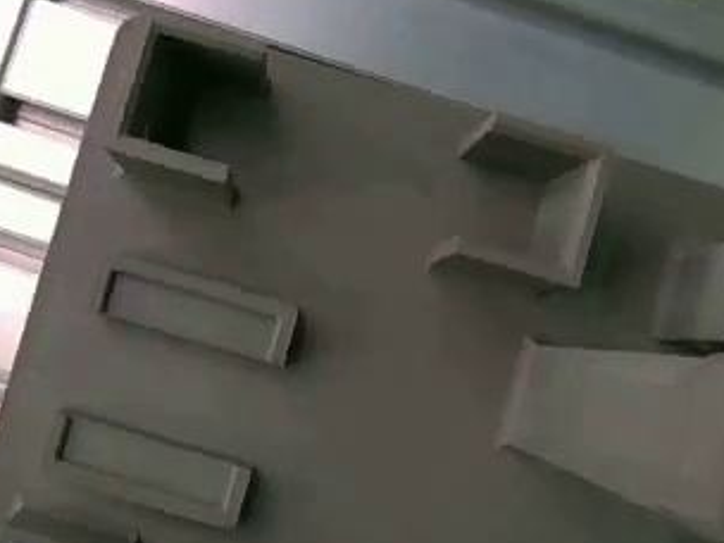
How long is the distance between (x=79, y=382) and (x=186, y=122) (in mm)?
81

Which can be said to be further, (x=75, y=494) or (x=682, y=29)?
(x=682, y=29)

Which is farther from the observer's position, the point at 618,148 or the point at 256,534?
the point at 618,148

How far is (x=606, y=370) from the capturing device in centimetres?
20.8

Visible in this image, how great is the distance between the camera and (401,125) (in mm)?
278

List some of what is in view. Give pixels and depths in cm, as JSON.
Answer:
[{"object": "grey fixture", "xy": [396, 394], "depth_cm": 27.4}]

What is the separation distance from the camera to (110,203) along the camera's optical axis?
0.269m

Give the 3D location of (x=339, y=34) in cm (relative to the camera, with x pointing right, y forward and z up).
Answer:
(-0.7, 28.4, 7.1)

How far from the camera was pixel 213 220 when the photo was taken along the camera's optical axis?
0.271 metres

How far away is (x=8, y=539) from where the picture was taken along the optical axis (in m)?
0.239

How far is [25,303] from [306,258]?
0.084 metres

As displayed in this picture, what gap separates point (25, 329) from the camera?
0.264 meters

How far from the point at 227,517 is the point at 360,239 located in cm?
8.7

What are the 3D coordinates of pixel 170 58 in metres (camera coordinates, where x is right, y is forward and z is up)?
(-0.053, 0.255, 0.058)

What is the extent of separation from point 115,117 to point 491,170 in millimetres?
109

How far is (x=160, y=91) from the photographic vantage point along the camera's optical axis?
256mm

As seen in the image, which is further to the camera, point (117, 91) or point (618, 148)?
point (618, 148)

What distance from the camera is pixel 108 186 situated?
0.269 m
